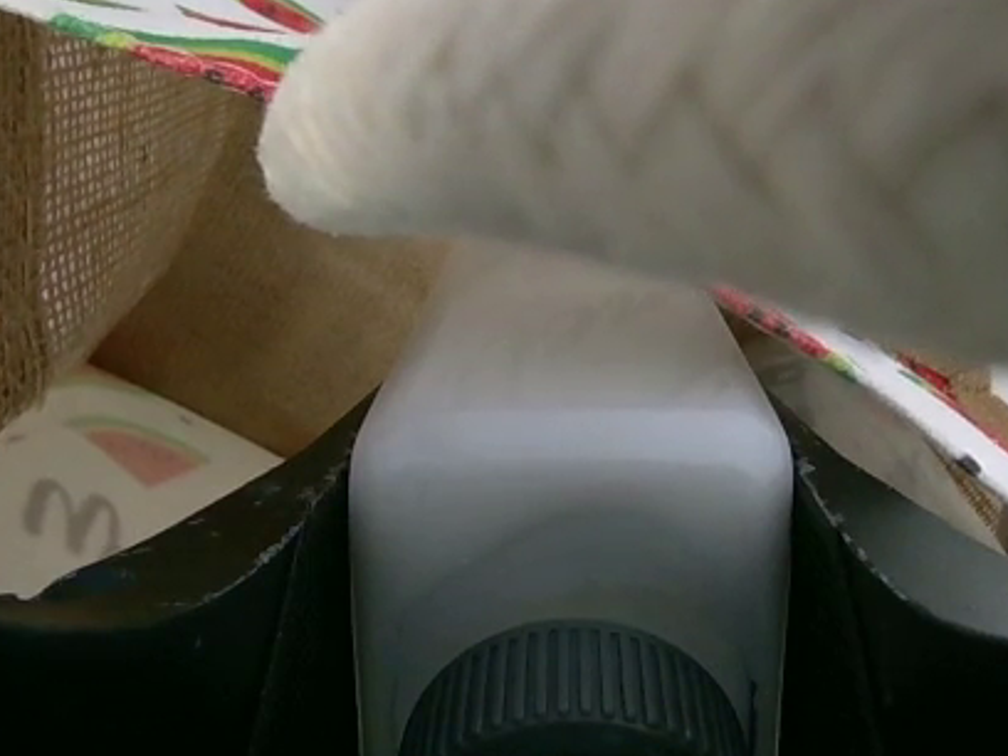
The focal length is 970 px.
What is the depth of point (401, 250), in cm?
24.6
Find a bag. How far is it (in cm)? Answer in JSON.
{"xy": [65, 206], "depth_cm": 12.5}
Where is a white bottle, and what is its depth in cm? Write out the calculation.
Position in the image: (576, 460)
Endpoints: (352, 542), (786, 542)
Size in the image = 786 − 352 = 434 px
Actual size ≈ 4.3 cm
Distance = focal length × actual size ÷ size in the image = 970 × 4.3 ÷ 434 = 9.6 cm
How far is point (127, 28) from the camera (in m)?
0.097
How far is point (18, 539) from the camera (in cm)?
17.3
